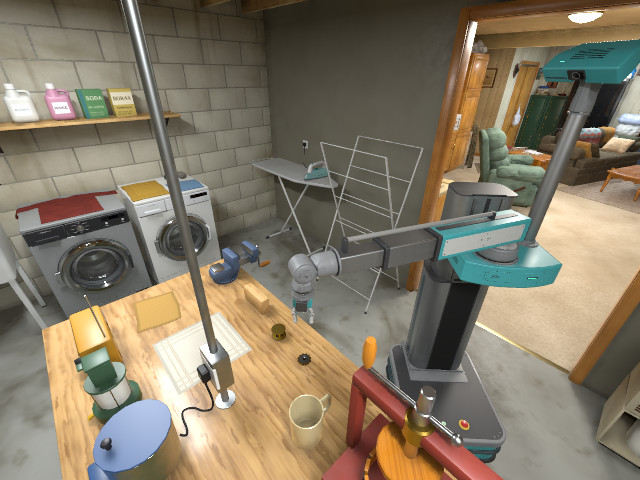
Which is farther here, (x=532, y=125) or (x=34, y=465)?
(x=532, y=125)

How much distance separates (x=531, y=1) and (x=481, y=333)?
2.101 meters

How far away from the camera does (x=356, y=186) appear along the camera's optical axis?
2.804 meters

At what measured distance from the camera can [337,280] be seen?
2858mm

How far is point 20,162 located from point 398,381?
3.039 metres

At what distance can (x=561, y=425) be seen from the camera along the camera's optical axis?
1.700 metres

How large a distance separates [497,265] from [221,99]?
9.709 ft

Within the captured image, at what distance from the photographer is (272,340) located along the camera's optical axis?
110.0 cm

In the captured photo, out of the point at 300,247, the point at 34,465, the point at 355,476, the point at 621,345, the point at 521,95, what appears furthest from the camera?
the point at 521,95

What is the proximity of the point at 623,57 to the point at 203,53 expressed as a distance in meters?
2.986

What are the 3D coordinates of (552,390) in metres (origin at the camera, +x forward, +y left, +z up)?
(1.888, -1.486, -0.962)

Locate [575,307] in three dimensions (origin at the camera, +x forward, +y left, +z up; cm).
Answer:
(256.8, -222.1, -58.7)

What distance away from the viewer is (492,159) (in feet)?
14.298

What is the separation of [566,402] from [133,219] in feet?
11.213

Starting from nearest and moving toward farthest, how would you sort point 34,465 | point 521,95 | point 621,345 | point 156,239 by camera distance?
point 34,465 < point 621,345 < point 156,239 < point 521,95

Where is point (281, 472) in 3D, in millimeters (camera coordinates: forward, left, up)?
(739, 96, -581)

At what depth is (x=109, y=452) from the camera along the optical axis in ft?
2.134

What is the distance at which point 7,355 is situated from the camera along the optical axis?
206.6 centimetres

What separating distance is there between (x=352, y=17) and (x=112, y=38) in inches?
73.19

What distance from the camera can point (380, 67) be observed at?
2.229m

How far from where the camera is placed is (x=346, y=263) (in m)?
0.848

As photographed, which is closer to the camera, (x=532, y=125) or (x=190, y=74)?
(x=190, y=74)
